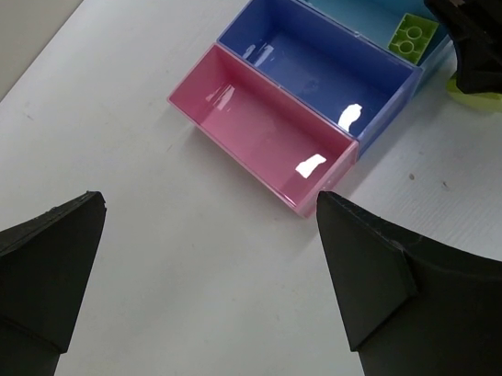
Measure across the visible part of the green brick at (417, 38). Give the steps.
Actual size ≈ 3.2 cm
Endpoints: (397, 27), (428, 44)
Size in the image = √((428 − 397)² + (44 − 27)²) = 35 px
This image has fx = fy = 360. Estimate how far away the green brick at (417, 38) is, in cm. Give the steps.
Depth = focal length × actual size / size in the image = 360 × 3.2 / 35 = 32.9 cm
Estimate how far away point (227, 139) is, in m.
0.39
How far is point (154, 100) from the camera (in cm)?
43.8
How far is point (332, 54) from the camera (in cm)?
35.8
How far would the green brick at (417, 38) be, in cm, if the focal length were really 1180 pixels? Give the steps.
Depth = focal length × actual size / size in the image = 1180 × 3.2 / 35 = 107.9 cm
